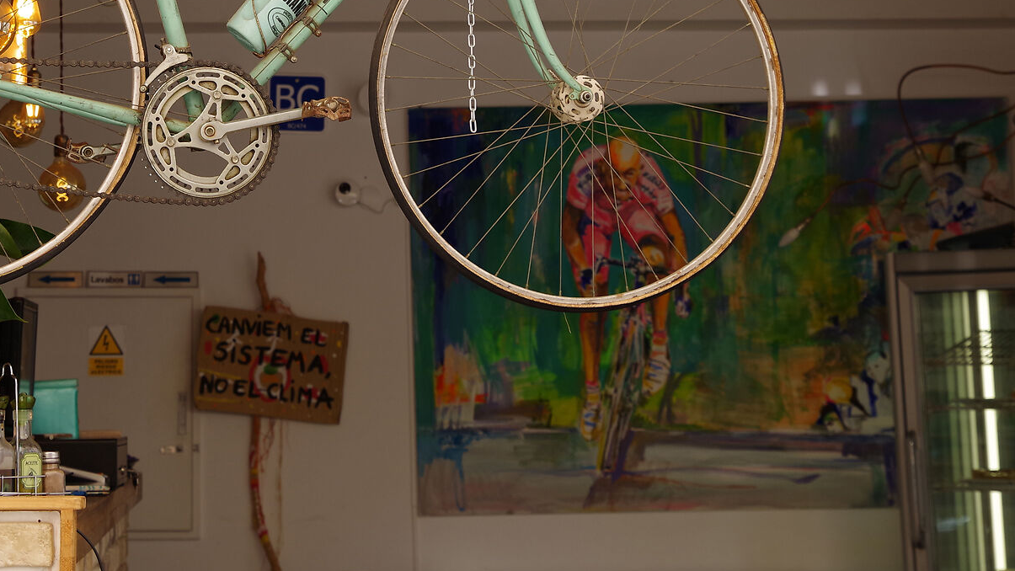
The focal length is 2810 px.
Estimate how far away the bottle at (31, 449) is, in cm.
455.0
